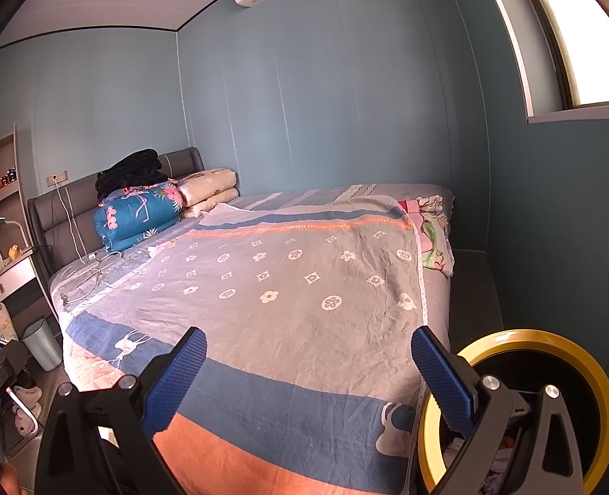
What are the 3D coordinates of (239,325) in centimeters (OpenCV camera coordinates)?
(-13.9, 16.5, 51.1)

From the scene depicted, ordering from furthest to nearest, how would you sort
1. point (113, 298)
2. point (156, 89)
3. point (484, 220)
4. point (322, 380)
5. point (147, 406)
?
1. point (156, 89)
2. point (484, 220)
3. point (113, 298)
4. point (322, 380)
5. point (147, 406)

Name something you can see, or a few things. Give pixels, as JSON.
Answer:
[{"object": "yellow-rimmed bin", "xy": [557, 347]}]

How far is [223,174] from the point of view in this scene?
2.130 meters

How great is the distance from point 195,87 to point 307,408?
2.908 metres

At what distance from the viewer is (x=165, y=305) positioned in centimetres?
63.8

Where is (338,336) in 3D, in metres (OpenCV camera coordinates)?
(0.060, 0.156, 0.426)

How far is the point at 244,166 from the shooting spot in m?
2.233

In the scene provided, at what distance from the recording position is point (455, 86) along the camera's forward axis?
1164 mm

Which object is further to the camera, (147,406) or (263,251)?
(263,251)

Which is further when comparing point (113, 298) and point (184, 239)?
point (184, 239)

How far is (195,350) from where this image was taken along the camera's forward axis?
0.332 feet

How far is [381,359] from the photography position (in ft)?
1.145

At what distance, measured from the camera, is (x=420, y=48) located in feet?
3.799

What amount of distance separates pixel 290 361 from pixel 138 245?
151.2 centimetres

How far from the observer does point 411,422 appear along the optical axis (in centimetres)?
24.1

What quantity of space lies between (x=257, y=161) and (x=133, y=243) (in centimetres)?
125.1

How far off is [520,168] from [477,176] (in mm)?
683
